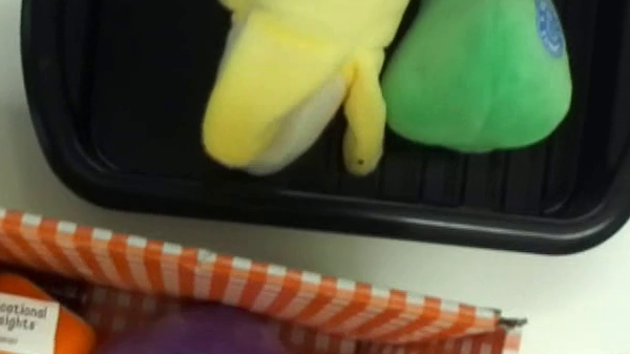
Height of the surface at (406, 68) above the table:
4.6 centimeters.
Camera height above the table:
33.0 centimeters.
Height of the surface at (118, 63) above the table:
0.0 centimeters.
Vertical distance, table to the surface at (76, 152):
3.1 centimeters.
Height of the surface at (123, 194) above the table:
3.2 centimeters.
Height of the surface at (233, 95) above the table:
6.6 centimeters.
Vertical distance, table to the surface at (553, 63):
6.0 centimeters.
